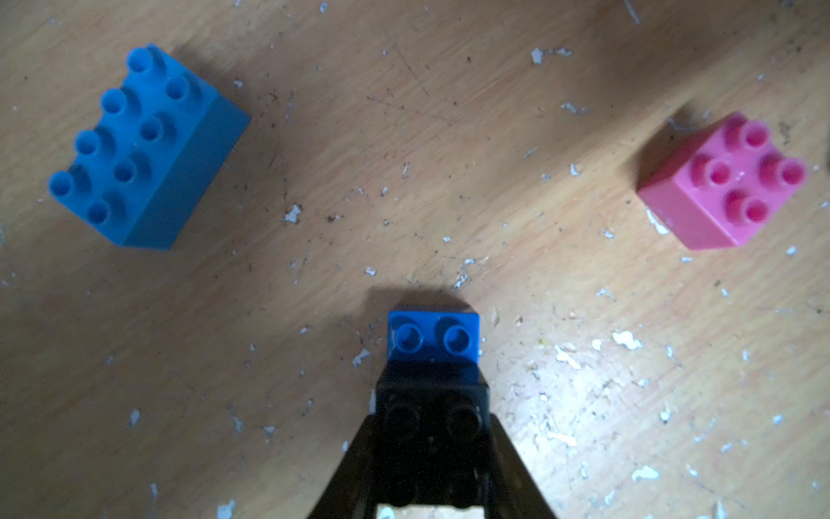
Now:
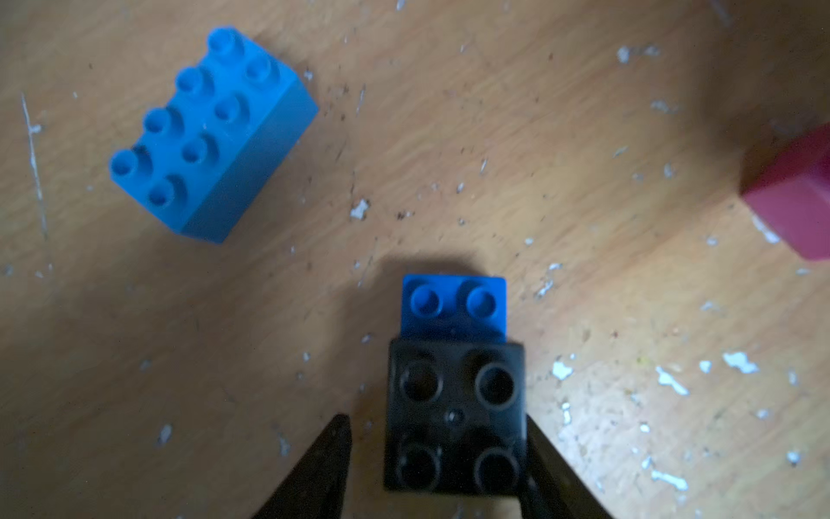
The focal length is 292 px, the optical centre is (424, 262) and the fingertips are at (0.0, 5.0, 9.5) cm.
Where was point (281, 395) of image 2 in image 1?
[232, 381]
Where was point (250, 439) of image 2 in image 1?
[208, 418]
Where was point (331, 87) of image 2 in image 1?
[261, 95]
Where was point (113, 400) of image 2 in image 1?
[86, 391]
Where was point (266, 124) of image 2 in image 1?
[194, 140]
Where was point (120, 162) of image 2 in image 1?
[58, 183]
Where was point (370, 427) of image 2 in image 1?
[312, 405]
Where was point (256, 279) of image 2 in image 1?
[204, 281]
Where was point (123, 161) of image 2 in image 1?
[61, 182]
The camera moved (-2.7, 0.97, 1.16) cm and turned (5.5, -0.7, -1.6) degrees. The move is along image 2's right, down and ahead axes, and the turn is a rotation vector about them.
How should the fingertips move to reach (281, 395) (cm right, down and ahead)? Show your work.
Match in image 1: (232, 381)
Lens distortion: small
Without the rotation = (232, 381) rotated by (-5.5, 0.7, 1.6) degrees = (225, 408)
Disparity in x = 225 − 281 = -56 px
Pixels from centre = 225 − 424 = -199 px
Depth = (focal length × move right − pixels from centre × move ahead) ÷ disparity = (292 × (-2.7) − (-199) × 1.16) ÷ (-56) = (-788.4 − (-230.84)) ÷ (-56) = -557.56 ÷ (-56) = 10.0 cm
Right of the camera ≈ -4.9 cm
Down from the camera ≈ 4.3 cm
From the fingertips = (right, down, depth) − fingertips = (-4.9, 4.3, 10.0) − (0.0, 5.0, 9.5) = (-4.9, -0.7, 0.5) cm
Between the fingers? maybe
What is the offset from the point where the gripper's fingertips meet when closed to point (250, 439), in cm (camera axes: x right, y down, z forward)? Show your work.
Match in image 1: (208, 418)
Lens distortion: small
Without the rotation = (208, 418) rotated by (-5.5, 0.7, 1.6) degrees = (196, 448)
Disparity in x = 196 − 250 = -54 px
Pixels from centre = 196 − 424 = -228 px
Depth = (focal length × move right − pixels from centre × move ahead) ÷ disparity = (292 × (-2.7) − (-228) × 1.16) ÷ (-54) = (-788.4 − (-264.48)) ÷ (-54) = -523.92 ÷ (-54) = 9.7 cm
Right of the camera ≈ -5.8 cm
Down from the camera ≈ 5.5 cm
From the fingertips = (right, down, depth) − fingertips = (-5.8, 5.5, 9.7) − (0.0, 5.0, 9.5) = (-5.8, 0.5, 0.2) cm
Between the fingers? no
